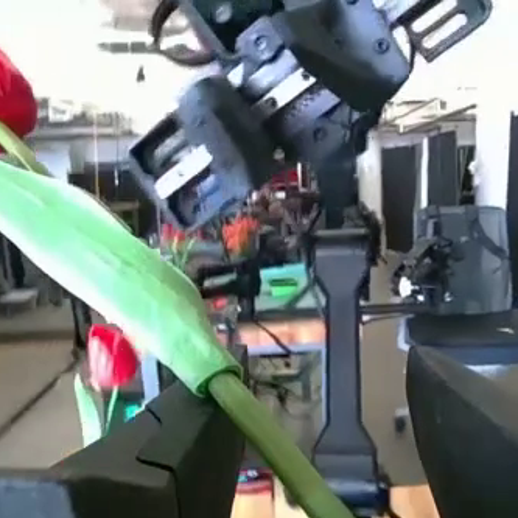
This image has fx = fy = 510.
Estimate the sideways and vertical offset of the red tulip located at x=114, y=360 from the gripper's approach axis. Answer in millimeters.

Left by 137 mm, then down by 121 mm.

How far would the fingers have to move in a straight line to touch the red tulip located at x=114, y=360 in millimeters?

~292 mm.

